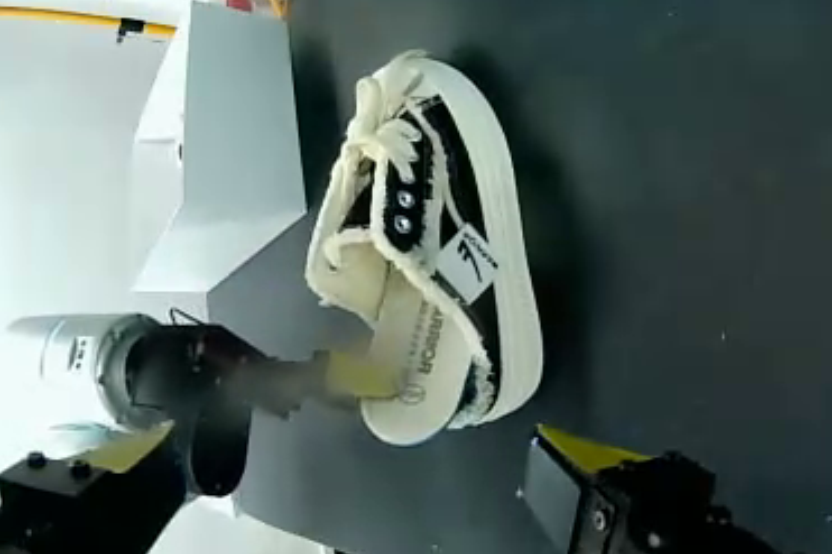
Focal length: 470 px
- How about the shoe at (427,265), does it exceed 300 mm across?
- no
